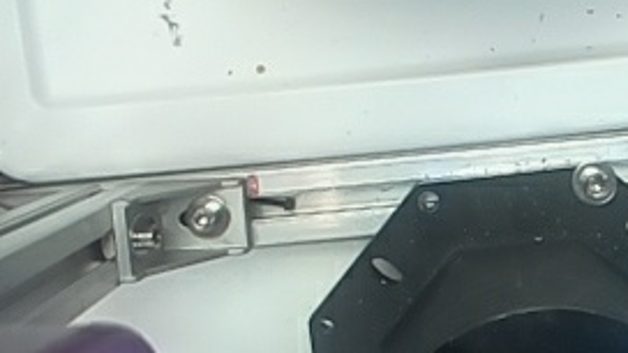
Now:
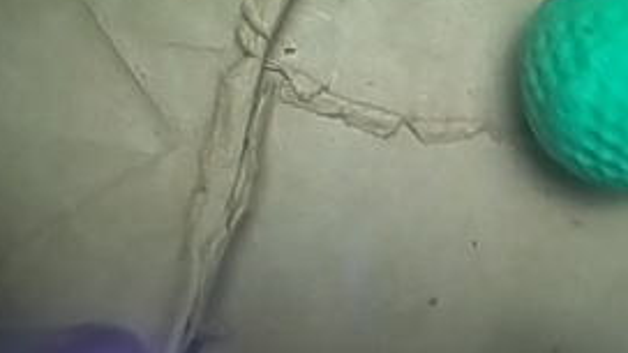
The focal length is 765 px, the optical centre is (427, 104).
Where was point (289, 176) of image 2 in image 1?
out of view
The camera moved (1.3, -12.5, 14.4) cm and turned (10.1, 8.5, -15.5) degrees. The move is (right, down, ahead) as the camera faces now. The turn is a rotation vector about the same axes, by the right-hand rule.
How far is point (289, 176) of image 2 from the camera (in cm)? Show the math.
Match in image 1: out of view, so can't triangulate
Depth: about 14.2 cm
